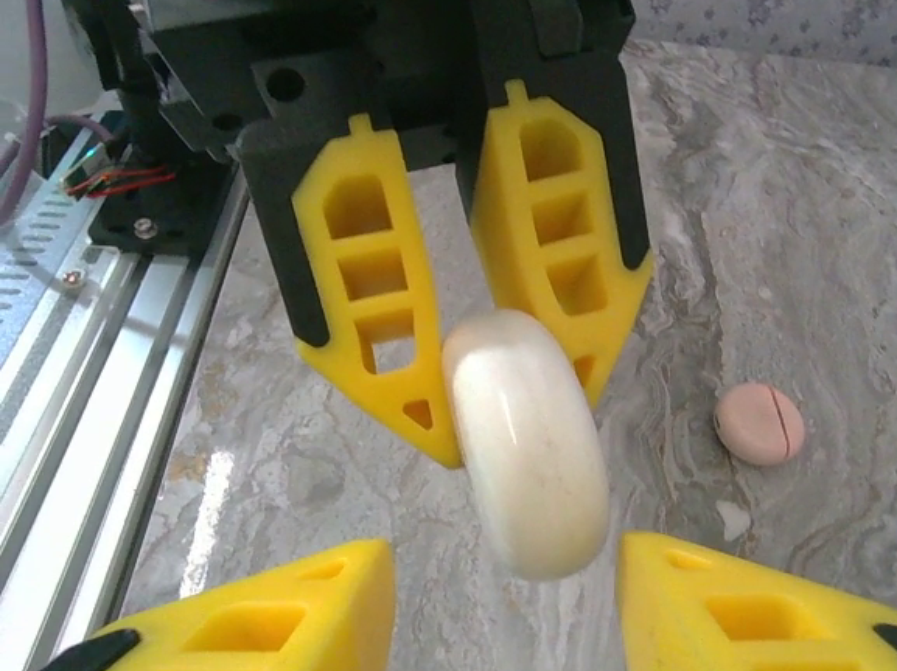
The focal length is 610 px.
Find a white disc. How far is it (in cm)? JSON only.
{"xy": [526, 434], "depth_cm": 8.9}
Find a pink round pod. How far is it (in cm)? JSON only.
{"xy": [757, 423], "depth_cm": 33.6}
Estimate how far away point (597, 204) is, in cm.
11.0
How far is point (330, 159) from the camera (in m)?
0.10
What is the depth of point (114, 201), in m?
0.39
